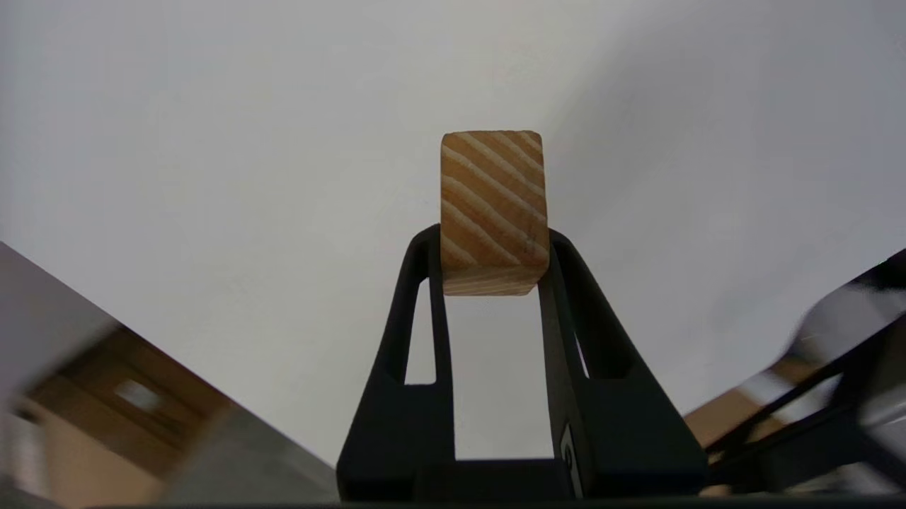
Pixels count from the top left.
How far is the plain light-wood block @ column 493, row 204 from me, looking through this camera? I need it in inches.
approximately 4 in
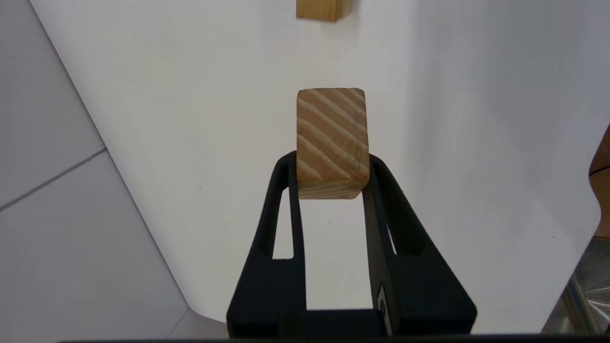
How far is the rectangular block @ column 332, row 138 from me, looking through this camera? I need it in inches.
approximately 4 in
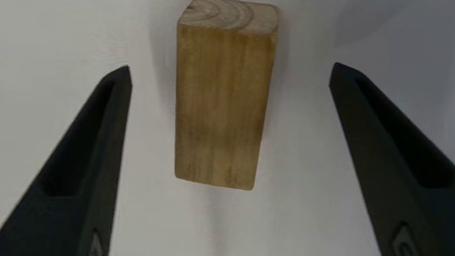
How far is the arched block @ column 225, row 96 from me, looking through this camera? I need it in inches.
approximately 4 in
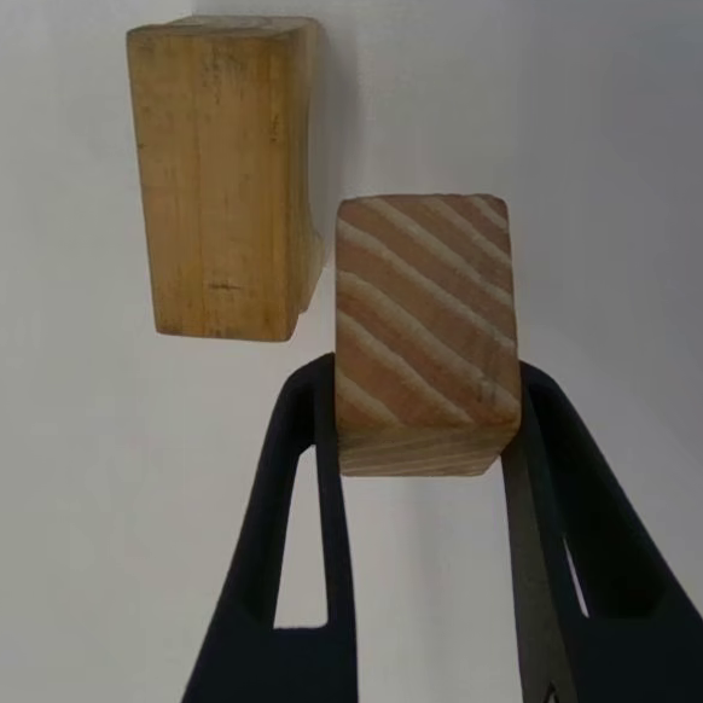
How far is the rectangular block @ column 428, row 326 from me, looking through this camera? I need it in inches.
approximately 4 in
